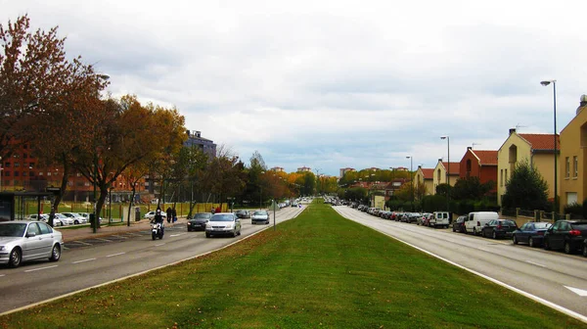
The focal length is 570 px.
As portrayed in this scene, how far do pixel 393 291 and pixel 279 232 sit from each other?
2484cm

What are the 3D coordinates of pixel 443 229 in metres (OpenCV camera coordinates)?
(15.44, 6.69, 58.66)

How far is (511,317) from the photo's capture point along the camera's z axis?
9570 millimetres

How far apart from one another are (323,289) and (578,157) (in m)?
40.7

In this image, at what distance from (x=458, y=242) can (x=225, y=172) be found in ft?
141

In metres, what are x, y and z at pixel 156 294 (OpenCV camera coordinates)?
(-2.57, 2.43, 10.69)

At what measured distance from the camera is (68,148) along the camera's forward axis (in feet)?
94.0

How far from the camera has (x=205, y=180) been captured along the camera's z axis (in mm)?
70188

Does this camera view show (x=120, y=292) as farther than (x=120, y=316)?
Yes

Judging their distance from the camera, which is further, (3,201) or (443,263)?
(3,201)

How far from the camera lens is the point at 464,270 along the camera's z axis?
17.3 meters

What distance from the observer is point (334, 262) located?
17.0 metres

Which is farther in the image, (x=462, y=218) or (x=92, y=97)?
(x=462, y=218)

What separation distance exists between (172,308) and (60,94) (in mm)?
19311

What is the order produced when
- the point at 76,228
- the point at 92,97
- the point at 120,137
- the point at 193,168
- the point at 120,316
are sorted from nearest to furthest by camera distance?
the point at 120,316
the point at 92,97
the point at 120,137
the point at 76,228
the point at 193,168

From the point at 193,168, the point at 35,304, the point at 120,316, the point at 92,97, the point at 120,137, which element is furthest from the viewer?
the point at 193,168

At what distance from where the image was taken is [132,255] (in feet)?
74.2

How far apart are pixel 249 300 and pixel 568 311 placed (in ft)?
20.0

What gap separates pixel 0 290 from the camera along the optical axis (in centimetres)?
1281

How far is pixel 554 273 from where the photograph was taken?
18.4 meters

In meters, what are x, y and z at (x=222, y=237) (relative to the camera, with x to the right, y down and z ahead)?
(-4.45, 4.57, 35.78)

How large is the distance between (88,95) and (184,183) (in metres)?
40.3

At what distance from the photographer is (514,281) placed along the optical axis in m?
15.7
